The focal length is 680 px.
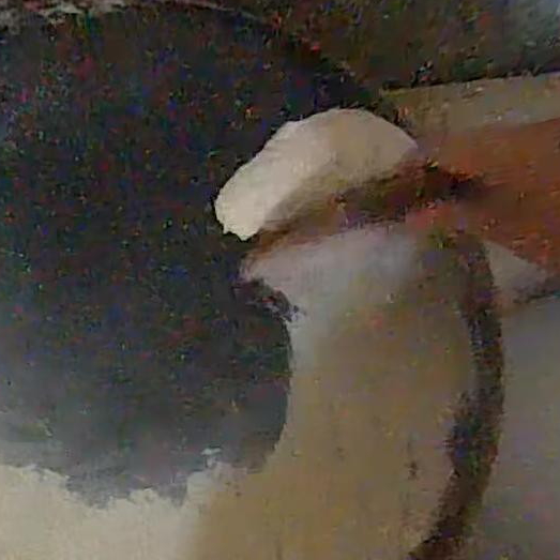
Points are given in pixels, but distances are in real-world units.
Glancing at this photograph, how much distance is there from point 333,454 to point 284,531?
0.06 meters

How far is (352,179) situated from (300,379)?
13.3cm

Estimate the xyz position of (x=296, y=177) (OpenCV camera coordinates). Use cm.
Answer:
(0.8, -6.4, 48.6)

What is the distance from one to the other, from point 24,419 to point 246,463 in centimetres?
15.0

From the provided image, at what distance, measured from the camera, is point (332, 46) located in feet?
1.87

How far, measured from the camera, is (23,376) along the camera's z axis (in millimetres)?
431

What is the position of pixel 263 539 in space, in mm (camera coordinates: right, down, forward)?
(-8, 165, 419)

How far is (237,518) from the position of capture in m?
0.42

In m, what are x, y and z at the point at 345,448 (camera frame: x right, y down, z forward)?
(0.043, 0.111, 0.450)

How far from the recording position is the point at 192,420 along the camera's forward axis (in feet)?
1.42

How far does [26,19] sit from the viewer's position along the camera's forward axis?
55.7 cm

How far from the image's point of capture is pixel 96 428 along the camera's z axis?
1.385 ft

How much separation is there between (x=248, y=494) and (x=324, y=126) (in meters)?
0.25

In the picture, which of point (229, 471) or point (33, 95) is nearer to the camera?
point (229, 471)

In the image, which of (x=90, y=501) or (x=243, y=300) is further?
(x=243, y=300)

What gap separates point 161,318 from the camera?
0.45 m

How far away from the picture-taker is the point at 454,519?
17.41 inches

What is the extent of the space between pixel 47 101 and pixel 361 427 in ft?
1.05

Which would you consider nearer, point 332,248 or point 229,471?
point 229,471

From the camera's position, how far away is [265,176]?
48.9 cm

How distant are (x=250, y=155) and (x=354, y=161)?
0.229 feet
